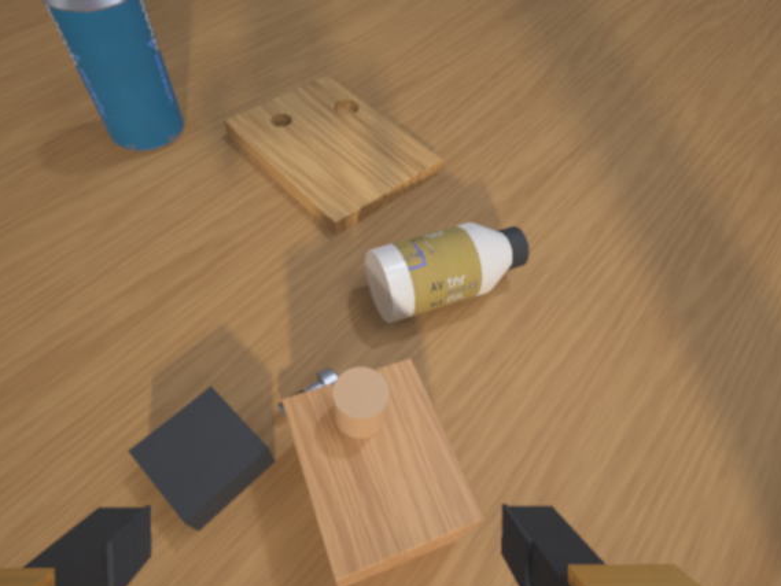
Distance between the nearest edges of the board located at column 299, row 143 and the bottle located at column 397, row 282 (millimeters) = 51
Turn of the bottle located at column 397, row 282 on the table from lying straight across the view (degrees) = 23
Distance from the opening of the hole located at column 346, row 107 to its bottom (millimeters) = 9
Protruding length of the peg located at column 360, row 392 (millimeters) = 26
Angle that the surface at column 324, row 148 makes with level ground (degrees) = 0
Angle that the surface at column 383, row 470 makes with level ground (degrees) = 0
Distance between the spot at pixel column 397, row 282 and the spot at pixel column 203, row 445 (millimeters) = 149
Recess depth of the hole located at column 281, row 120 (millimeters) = 13
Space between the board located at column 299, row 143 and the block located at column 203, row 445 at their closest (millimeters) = 160
